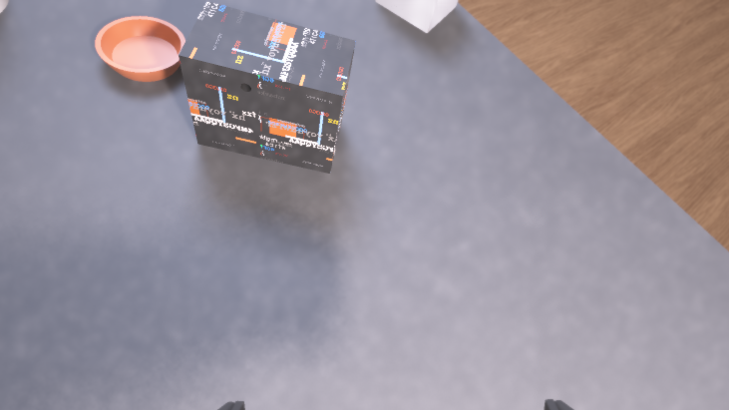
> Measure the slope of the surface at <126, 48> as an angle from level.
0 deg
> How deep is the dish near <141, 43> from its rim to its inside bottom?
0.01m
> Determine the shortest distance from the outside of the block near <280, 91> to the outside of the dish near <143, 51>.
0.03m
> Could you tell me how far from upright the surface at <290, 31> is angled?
90 deg
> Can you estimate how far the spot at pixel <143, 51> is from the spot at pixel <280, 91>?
0.13m
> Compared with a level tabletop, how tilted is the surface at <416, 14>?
90 deg
